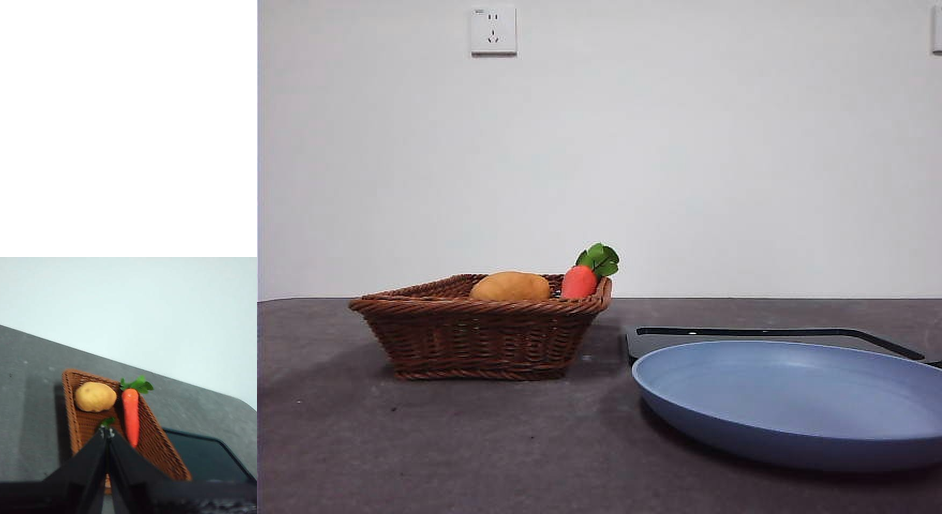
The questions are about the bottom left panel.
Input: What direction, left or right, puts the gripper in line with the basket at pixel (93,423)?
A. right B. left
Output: B. left
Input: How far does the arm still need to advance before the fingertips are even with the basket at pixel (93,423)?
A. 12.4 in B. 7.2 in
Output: A. 12.4 in
